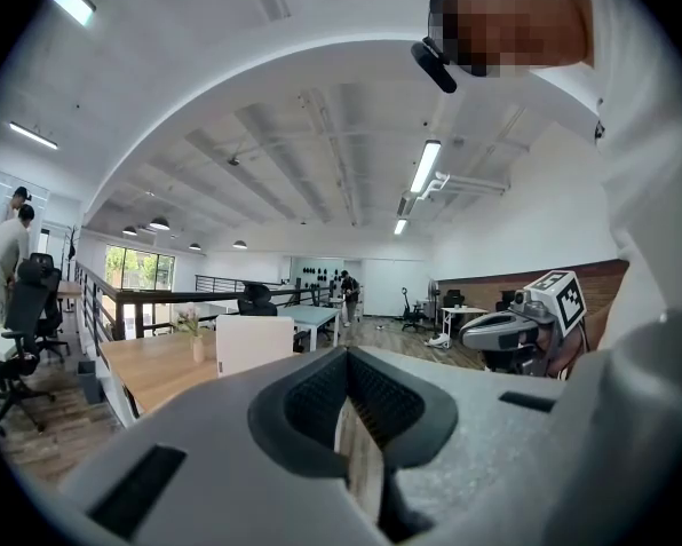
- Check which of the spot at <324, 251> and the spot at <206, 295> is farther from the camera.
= spot at <324, 251>
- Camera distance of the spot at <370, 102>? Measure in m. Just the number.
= 1.63
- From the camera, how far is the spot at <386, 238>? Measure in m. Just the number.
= 5.89
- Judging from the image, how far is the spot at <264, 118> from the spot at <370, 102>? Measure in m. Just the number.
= 1.66
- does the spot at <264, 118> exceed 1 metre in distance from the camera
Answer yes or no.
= yes
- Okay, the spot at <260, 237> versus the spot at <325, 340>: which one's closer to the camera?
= spot at <325, 340>
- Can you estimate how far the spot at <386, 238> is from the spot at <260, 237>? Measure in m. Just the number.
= 4.79
